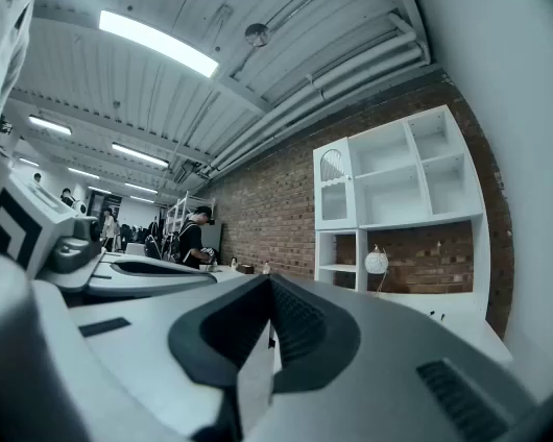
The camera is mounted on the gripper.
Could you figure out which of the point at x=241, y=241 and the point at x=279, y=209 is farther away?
the point at x=241, y=241
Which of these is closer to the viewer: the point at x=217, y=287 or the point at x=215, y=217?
the point at x=217, y=287
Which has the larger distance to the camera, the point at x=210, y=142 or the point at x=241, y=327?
the point at x=210, y=142
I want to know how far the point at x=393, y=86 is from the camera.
approximately 0.94 meters
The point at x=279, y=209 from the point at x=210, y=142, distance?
approximately 2.01 meters
